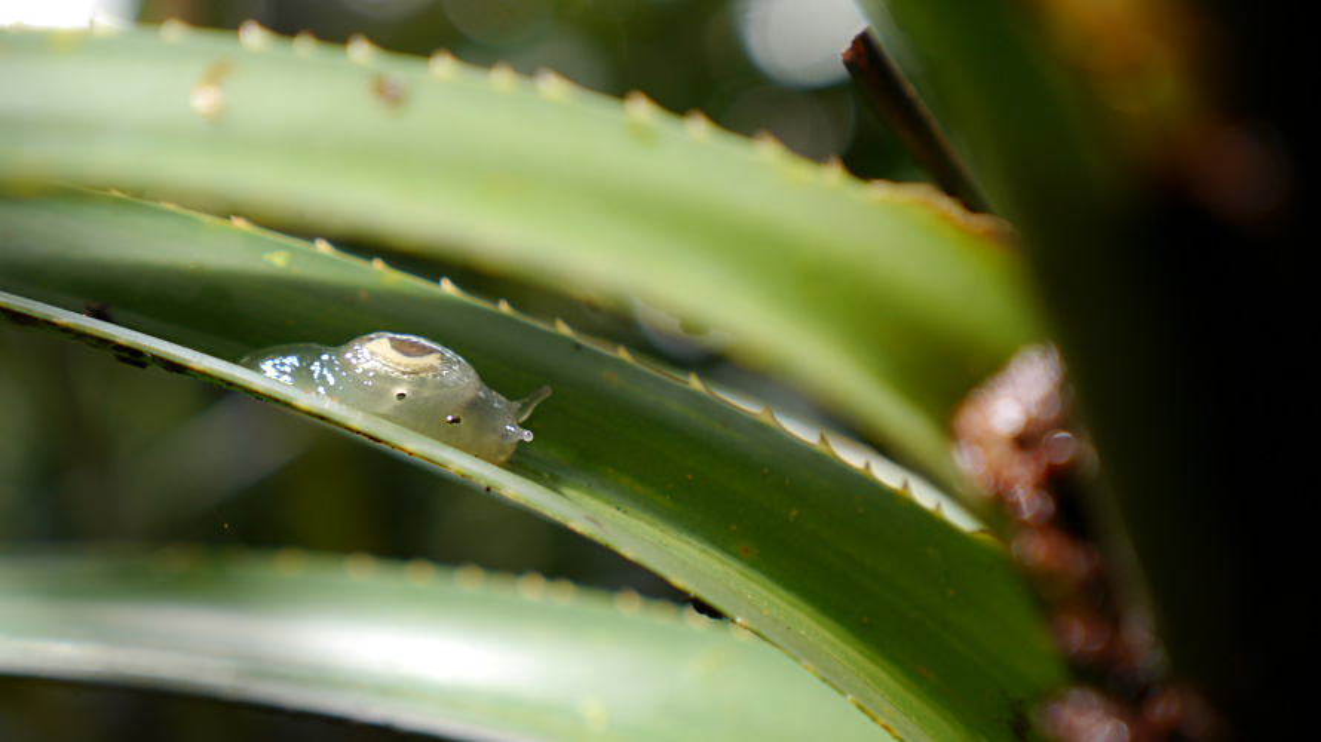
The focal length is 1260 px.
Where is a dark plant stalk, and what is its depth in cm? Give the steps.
Pixel: (909, 117)
Opposite edges: (854, 37), (978, 211)
Apparent size = √((978 − 854)² + (211 − 37)²) = 214 px
Actual size ≈ 2.2 cm
Depth = focal length × actual size ÷ apparent size = 1260 × 2.2 ÷ 214 = 13.0 cm
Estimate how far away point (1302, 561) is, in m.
0.075
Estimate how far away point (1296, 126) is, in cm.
7.2
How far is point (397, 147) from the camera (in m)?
0.166
